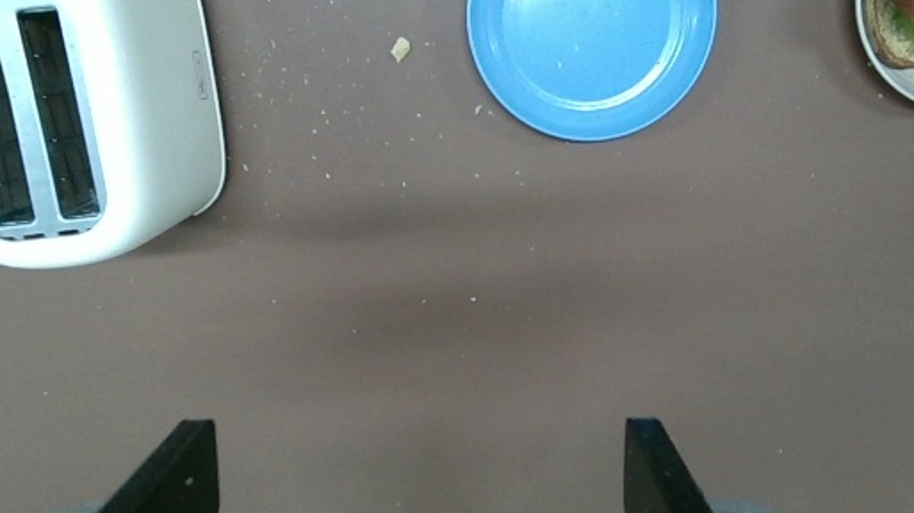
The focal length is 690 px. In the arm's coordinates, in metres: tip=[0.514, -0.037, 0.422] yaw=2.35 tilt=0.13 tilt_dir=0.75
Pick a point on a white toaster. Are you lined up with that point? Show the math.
White toaster: at (56, 34)
Spot straight below the gripper: (456, 136)
Error right in the image ≈ -0.245 m
Error up in the image ≈ 0.093 m
Image right, in the arm's axes = (cos(yaw), sin(yaw)) = (cos(2.35), sin(2.35)) = (-0.703, 0.711)
Image up, in the arm's axes = (-sin(yaw), cos(yaw)) = (-0.711, -0.703)
Move = error right × image right + error up × image up = -0.245 × (-0.703, 0.711) + 0.093 × (-0.711, -0.703) = (0.106, -0.240) m
Target = tip + move = (0.514, -0.037) + (0.106, -0.240) = (0.620, -0.277) m
Distance to move = √(0.106² + (-0.240)²) = 0.262 m
Lined up (within 0.02 m)? 0.262 ≥ 0.02, so no
